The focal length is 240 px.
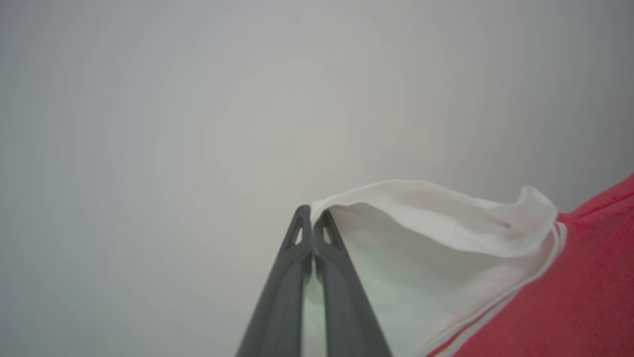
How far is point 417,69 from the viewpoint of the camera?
399 mm

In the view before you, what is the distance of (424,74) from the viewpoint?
39.8 cm
